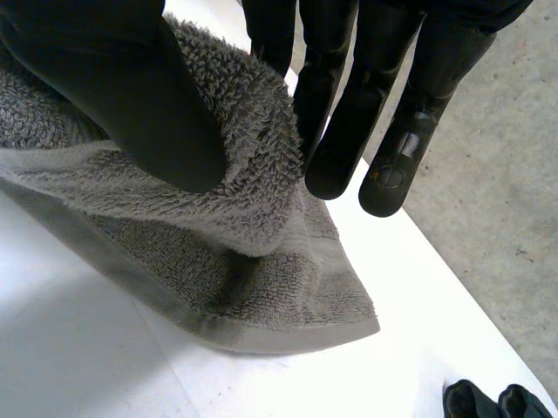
Query: the spot at pixel (500, 355) or the spot at pixel (434, 206) nearer to camera
Result: the spot at pixel (500, 355)
Query: How far into the scene is the spot at pixel (142, 306), counting from the camera?
Result: 19.5 cm
Query: is the spot at pixel (415, 298) further away than 20 cm from cam
Result: yes
Query: Checking: how far is the spot at pixel (203, 286) from my camera right now?
Result: 22.1 cm
Query: Compute the depth of the spot at pixel (235, 283) in camera coordinates.
Result: 23.0 cm
Query: If I'm looking through this camera, how far away is the spot at pixel (520, 354)?
Result: 57.6 cm
